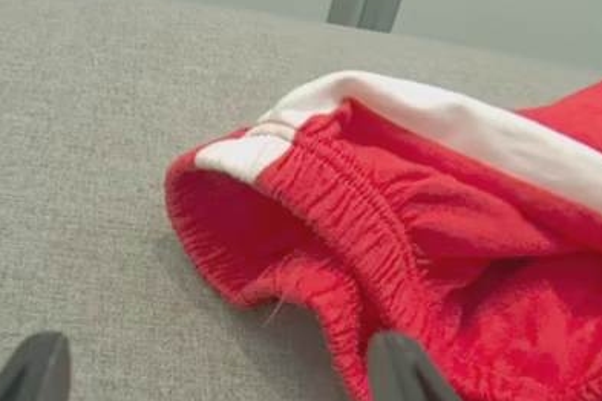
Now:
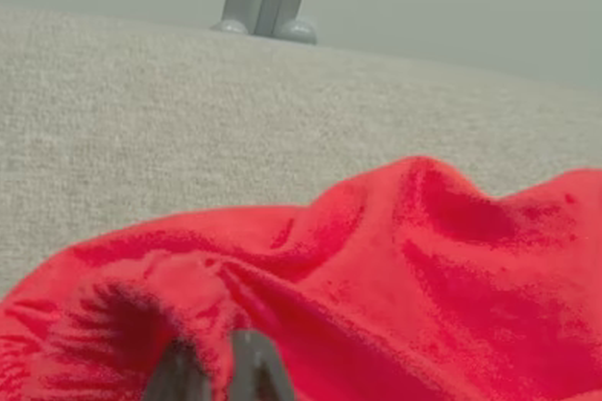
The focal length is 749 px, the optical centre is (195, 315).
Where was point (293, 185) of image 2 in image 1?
hidden
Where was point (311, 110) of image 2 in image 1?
[395, 68]
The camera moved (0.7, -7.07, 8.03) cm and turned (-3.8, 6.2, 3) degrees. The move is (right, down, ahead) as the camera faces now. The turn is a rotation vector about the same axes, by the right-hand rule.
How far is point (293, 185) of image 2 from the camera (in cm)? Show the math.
Same point in image 1: hidden, so can't triangulate
Depth by eye ≈ 23.6 cm
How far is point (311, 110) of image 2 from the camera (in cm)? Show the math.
Same point in image 1: (395, 68)
Lens distortion: small
With the camera's turn undone = (395, 68) rotated by (3.8, -6.2, -3) degrees = (300, 10)
Parallax in y = 10 − 110 = -100 px
Pixels from centre = 10 − 315 = -305 px
Depth = (focal length × move down − pixels from centre × move ahead) ÷ parallax = (749 × (-7.07) − (-305) × 8.03) ÷ (-100) = (-5295.43 − (-2449.15)) ÷ (-100) = -2846.28 ÷ (-100) = 28.5 cm
